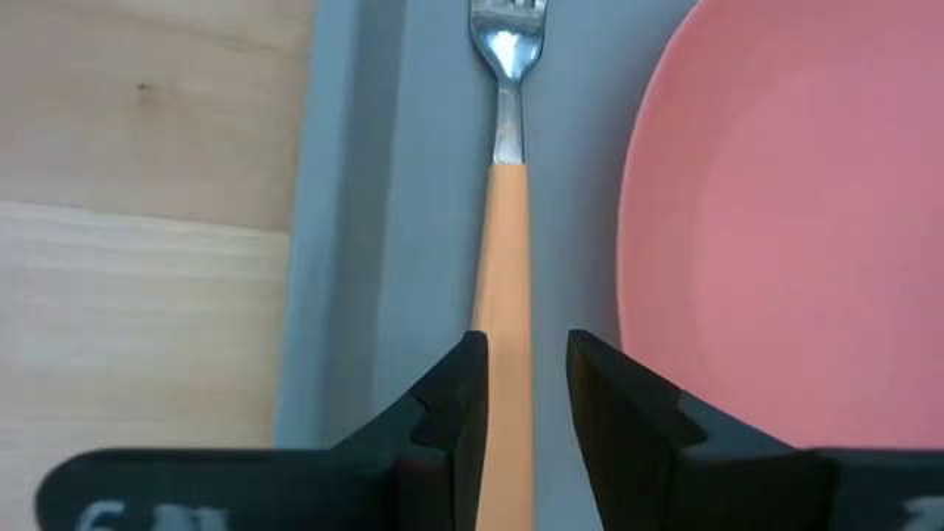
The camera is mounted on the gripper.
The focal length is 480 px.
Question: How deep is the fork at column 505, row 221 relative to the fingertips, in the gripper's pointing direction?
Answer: ~3.4 centimetres

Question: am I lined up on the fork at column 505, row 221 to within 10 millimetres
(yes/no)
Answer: no

